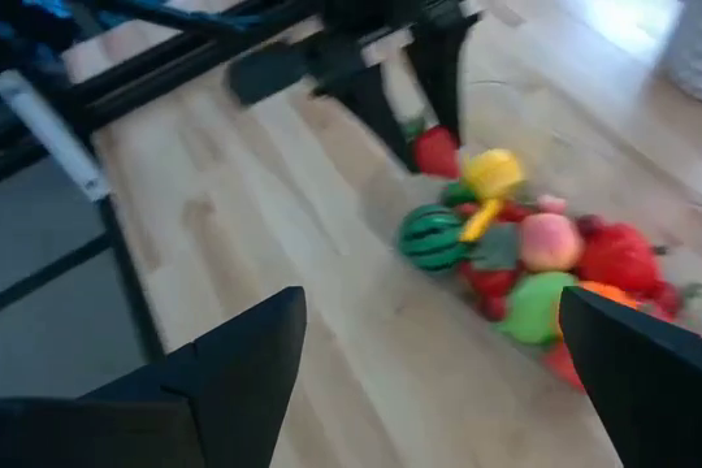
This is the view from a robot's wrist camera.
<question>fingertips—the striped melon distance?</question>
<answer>approx 24.2 cm</answer>
